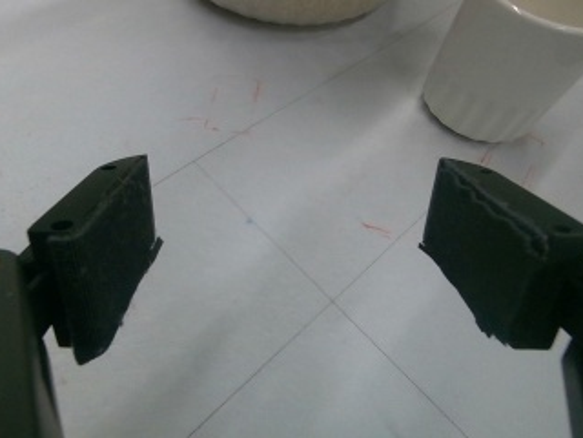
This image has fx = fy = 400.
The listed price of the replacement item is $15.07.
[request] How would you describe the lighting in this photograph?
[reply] Dim, with soft shadows
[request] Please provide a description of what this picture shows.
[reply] Two dark gripper fingers are spread apart above a pale surface marked with thin lines and reddish strokes, with a white cup at the upper right and part of a pale rounded object at the top edge.
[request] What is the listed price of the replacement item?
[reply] The listed price of the replacement item is $15.07.
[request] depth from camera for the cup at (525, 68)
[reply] Approximately 17.8 cm.
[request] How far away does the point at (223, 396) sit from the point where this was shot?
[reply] Roughly 13.7 cm.
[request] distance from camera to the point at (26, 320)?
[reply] It's about 5.9 cm away.
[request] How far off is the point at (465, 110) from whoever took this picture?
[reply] Its depth is about 20.6 cm.
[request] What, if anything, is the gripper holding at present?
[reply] The gripper is not holding anything.
